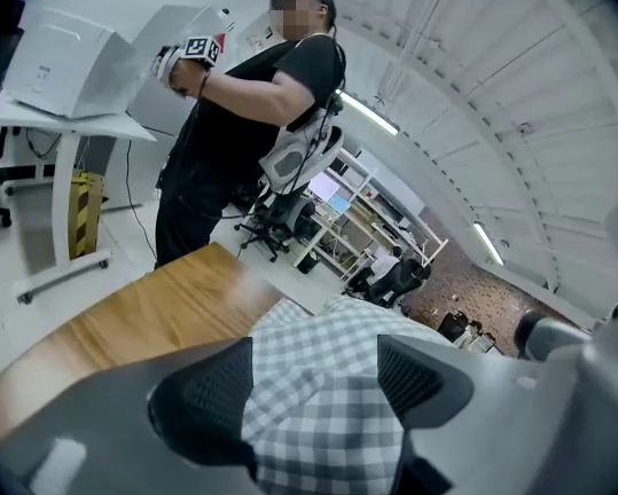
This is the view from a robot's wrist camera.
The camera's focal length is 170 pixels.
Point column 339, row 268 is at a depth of 303 centimeters.
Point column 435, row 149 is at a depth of 232 centimeters.
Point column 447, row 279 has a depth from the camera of 391 centimeters.
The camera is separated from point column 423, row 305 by 402 centimeters.
